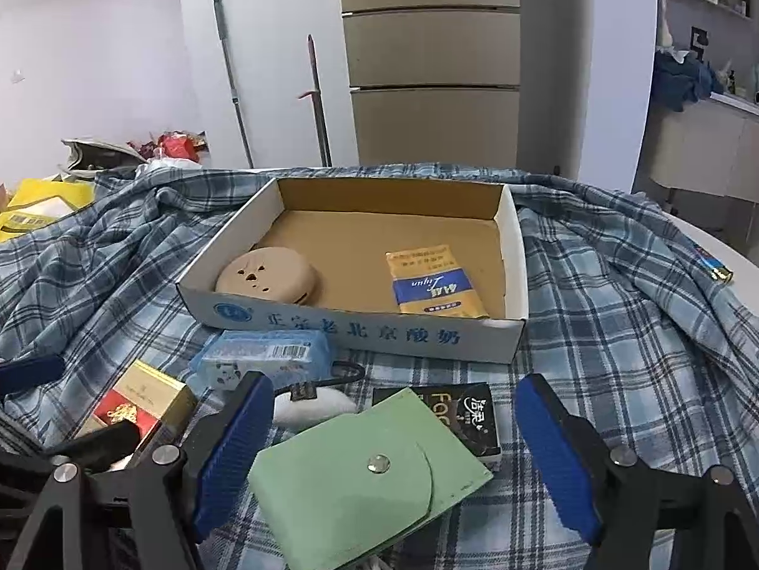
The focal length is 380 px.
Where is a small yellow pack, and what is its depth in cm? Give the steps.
Location: (428, 279)
Endpoints: (393, 290), (469, 280)
Span in pixels = √((469 - 393)² + (290 - 280)²) = 77 px
True span ≈ 5.4 cm
Distance = focal length × true span / span in pixels = 380 × 5.4 / 77 = 26.6 cm
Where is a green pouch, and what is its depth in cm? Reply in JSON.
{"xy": [331, 510], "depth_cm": 14.0}
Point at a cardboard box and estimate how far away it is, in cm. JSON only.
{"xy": [341, 223], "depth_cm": 38.1}
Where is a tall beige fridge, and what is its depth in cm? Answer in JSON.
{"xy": [449, 3], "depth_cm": 89.3}
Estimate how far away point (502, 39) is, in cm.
93.7
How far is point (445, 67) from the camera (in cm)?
101.9
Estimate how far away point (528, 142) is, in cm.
157.7
